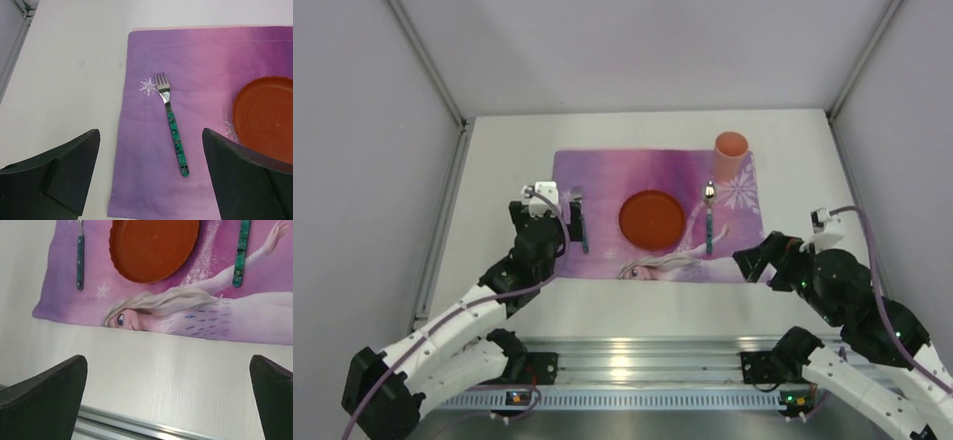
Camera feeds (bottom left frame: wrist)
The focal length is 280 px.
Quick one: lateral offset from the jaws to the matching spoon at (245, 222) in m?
right by 0.103

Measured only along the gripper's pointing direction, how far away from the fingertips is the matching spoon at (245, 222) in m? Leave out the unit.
0.272

